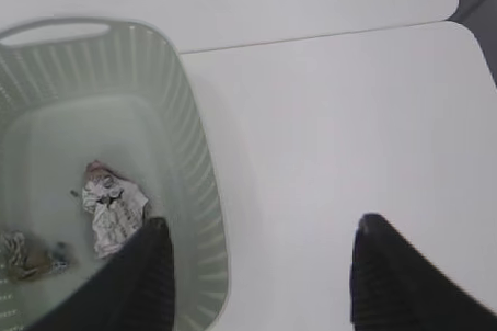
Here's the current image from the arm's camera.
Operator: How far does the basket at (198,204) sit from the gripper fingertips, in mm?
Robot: 266 millimeters
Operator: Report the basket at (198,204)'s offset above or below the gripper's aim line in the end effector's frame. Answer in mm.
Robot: down 139 millimeters
